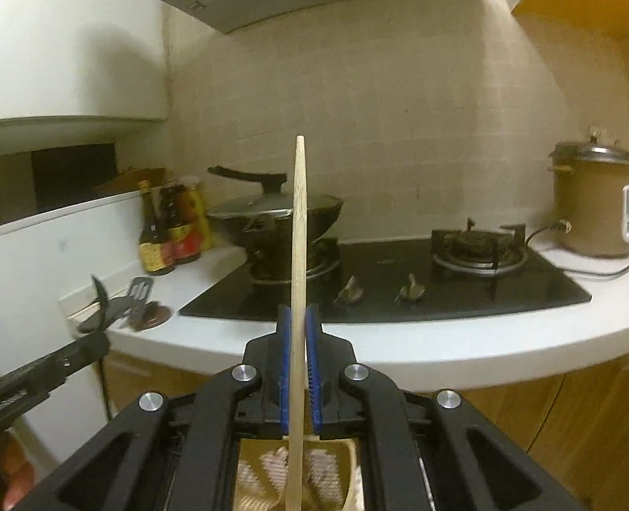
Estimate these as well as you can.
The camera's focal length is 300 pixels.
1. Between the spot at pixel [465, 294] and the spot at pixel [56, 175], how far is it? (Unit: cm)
Roughly 125.2 centimeters
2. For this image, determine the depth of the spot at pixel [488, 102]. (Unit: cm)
Roughly 67.4 centimeters
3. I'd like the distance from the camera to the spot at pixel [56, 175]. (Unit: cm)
Roughly 74.0 centimeters
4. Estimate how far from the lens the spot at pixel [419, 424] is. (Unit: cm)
Roughly 6.7 centimeters
